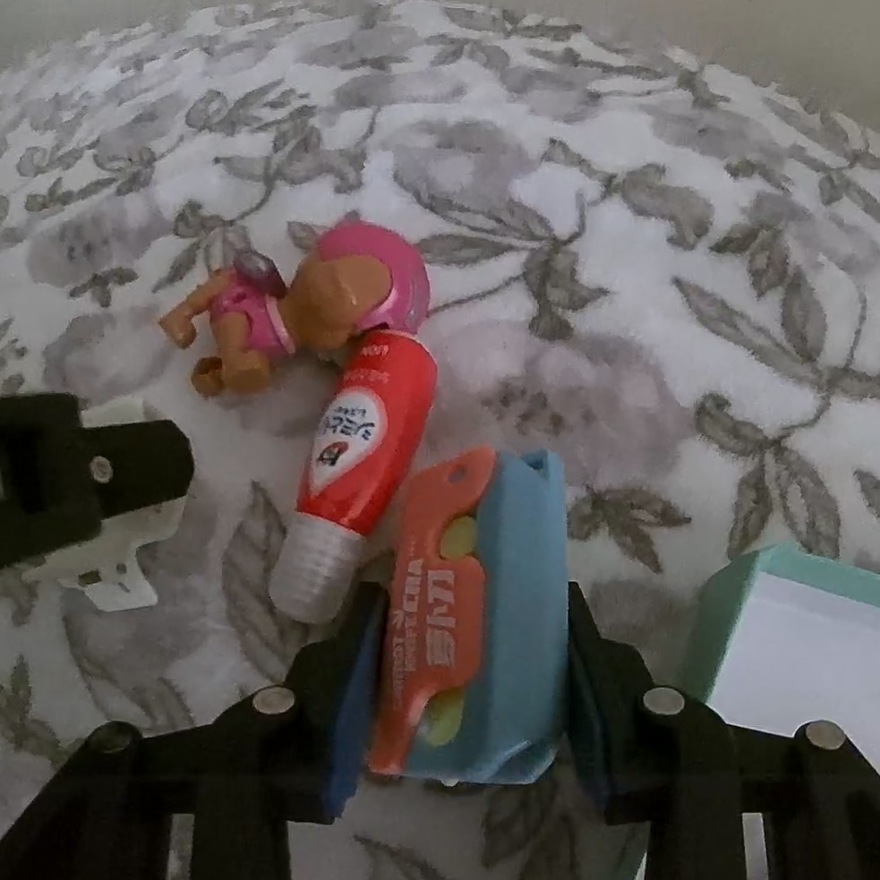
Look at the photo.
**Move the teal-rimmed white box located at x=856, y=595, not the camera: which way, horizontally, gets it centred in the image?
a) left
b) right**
a

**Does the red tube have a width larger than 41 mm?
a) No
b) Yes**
a

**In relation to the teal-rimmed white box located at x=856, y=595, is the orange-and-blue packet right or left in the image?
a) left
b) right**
a

